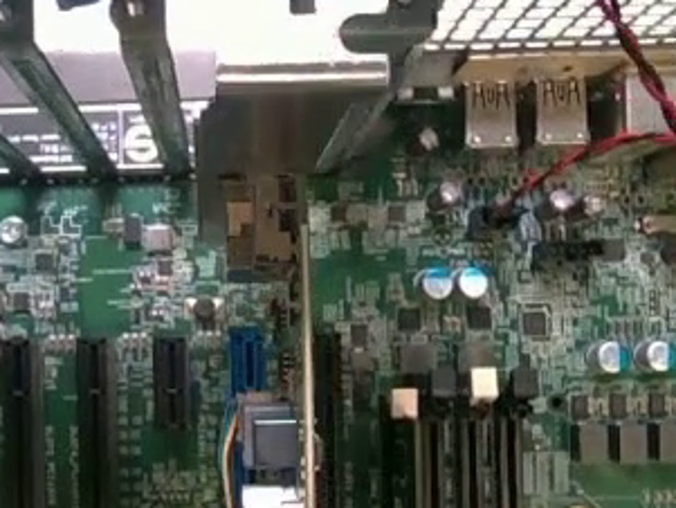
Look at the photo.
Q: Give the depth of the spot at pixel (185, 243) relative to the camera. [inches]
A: Close to 9.5 in.
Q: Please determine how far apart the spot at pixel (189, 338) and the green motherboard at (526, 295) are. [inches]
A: Approximately 3.6 in.
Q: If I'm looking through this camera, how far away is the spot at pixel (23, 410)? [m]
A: I'd say 0.226 m.
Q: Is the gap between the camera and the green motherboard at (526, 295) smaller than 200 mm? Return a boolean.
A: false
